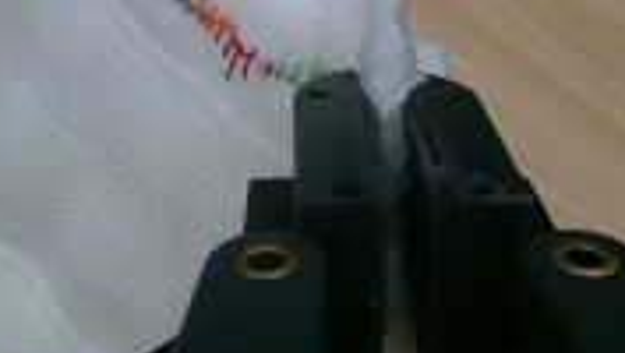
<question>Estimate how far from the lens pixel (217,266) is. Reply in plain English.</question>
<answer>From the viewpoint of this photo, pixel (217,266) is 2.7 inches away.</answer>
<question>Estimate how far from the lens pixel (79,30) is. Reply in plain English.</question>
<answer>From the viewpoint of this photo, pixel (79,30) is 4.2 inches away.</answer>
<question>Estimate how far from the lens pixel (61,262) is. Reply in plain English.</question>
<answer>From the viewpoint of this photo, pixel (61,262) is 4.4 inches away.</answer>
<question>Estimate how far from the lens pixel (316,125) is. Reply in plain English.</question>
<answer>From the viewpoint of this photo, pixel (316,125) is 3.4 inches away.</answer>
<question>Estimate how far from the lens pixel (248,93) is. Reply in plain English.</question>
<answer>From the viewpoint of this photo, pixel (248,93) is 3.8 inches away.</answer>
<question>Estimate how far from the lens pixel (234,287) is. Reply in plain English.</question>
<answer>From the viewpoint of this photo, pixel (234,287) is 2.6 inches away.</answer>
